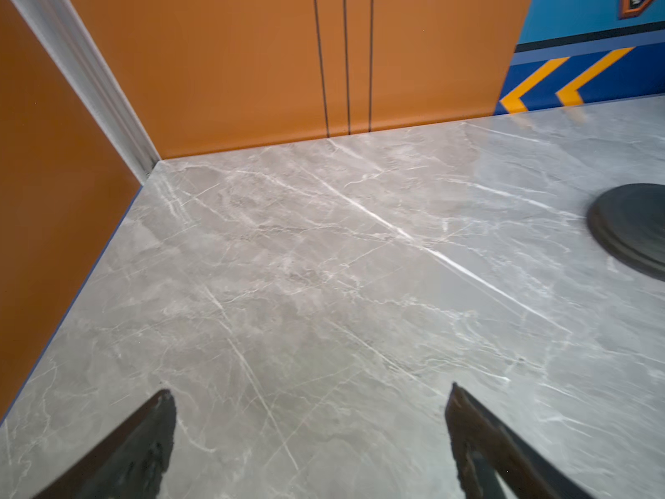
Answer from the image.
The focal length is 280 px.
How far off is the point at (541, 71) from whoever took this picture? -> 441 mm
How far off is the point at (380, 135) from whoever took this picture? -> 451 mm
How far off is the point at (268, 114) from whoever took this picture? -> 460 mm
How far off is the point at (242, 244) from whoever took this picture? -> 335 mm
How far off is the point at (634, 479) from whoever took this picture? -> 189 mm
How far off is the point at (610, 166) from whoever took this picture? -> 358 mm
